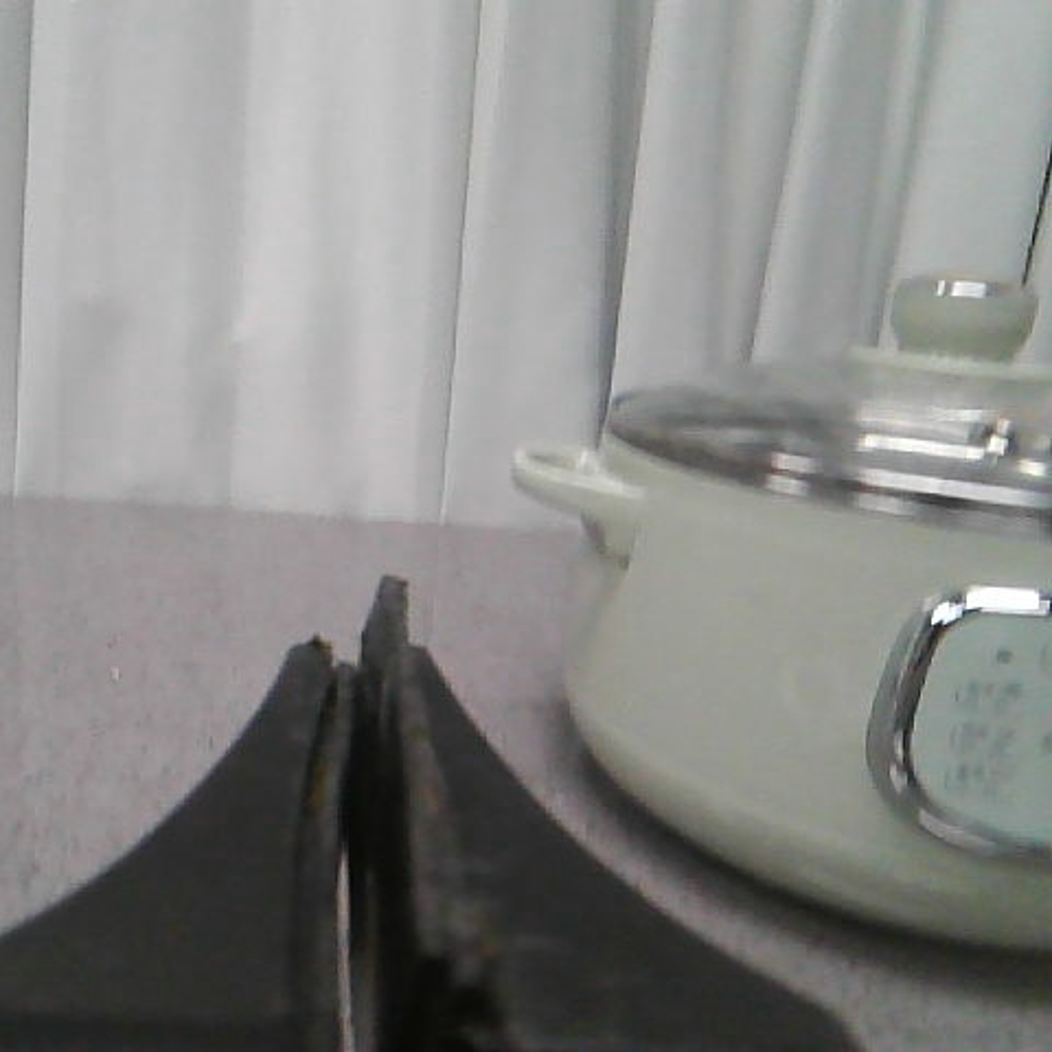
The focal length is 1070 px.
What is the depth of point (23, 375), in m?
0.772
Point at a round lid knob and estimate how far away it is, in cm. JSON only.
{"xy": [941, 316], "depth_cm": 37.6}
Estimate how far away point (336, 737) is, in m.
0.111
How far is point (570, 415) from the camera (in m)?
0.790
